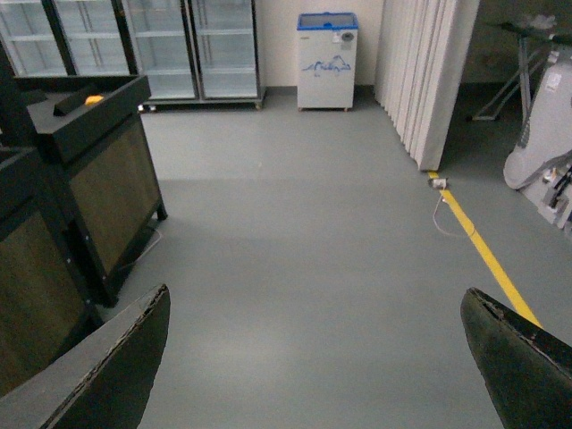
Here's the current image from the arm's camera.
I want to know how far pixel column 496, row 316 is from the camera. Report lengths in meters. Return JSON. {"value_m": 0.085}
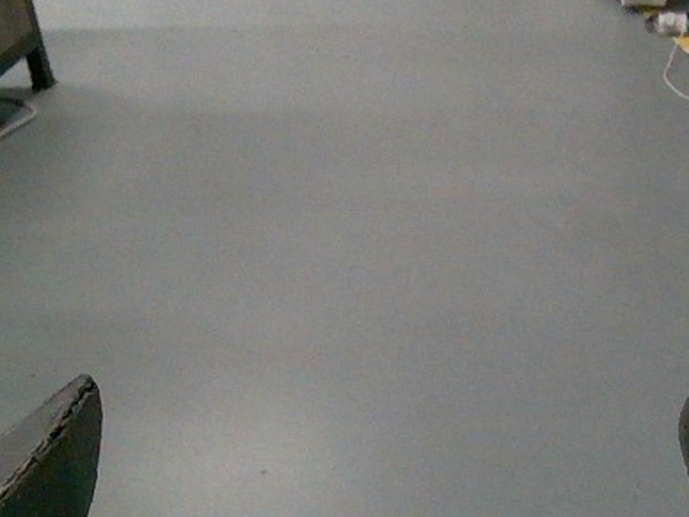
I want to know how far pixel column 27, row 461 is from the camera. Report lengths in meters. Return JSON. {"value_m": 0.078}
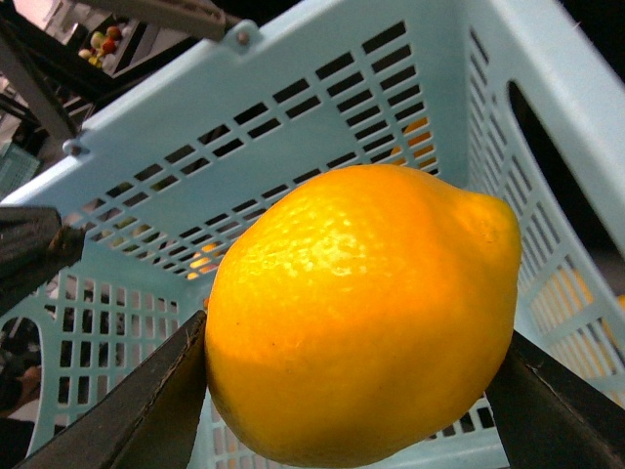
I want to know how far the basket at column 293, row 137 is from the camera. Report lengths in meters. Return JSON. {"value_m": 0.263}
